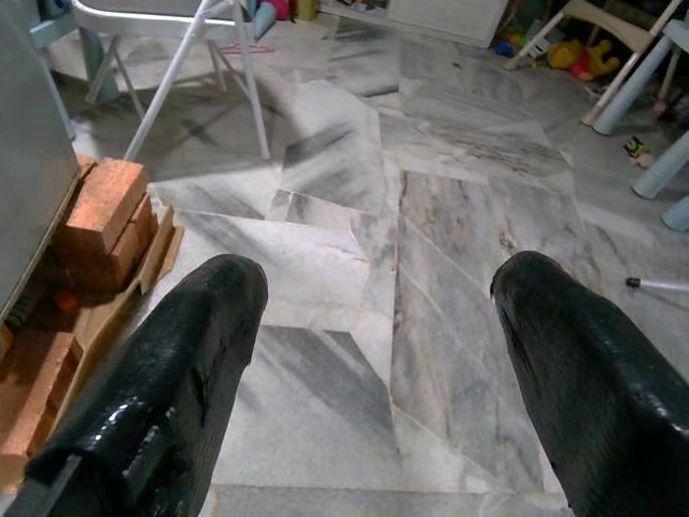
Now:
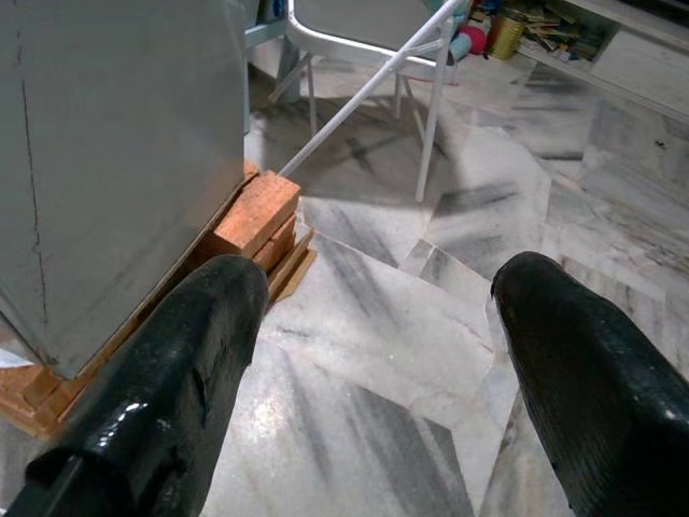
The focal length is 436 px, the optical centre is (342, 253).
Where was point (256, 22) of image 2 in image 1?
[41, 18]
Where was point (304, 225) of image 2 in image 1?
[163, 207]
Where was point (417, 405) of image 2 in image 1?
[315, 323]
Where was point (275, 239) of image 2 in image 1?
[135, 220]
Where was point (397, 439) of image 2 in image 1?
[307, 355]
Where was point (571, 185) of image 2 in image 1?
[395, 113]
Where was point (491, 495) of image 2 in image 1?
[396, 368]
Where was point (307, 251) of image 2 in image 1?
[174, 228]
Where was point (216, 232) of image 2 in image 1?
[69, 223]
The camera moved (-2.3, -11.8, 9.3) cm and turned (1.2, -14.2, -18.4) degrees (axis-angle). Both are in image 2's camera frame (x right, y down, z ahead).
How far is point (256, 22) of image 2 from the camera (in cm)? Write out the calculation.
Same point in image 1: (41, 18)
Lens distortion: small
With the camera's turn undone = (41, 18) rotated by (-1.2, 14.2, 18.4) degrees = (254, -4)
Shift in y = -4 - 22 = -26 px
Pixels from centre = -4 - 253 = -257 px
Depth = (focal length × move down - pixels from centre × move ahead) / shift = (436 × (-11.8) - (-257) × 9.3) / (-26) = (-5144.8 - (-2390.1)) / (-26) = -2754.7 / (-26) = 105.9 cm
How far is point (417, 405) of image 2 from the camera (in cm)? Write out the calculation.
Same point in image 1: (315, 323)
Lens distortion: small
With the camera's turn undone = (315, 323) rotated by (-1.2, 14.2, 18.4) degrees = (400, 338)
Shift in y = 338 - 405 = -67 px
Pixels from centre = 338 - 253 = 85 px
Depth = (focal length × move down - pixels from centre × move ahead) / shift = (436 × (-11.8) - 85 × 9.3) / (-67) = (-5144.8 - 790.5) / (-67) = -5935.3 / (-67) = 88.6 cm
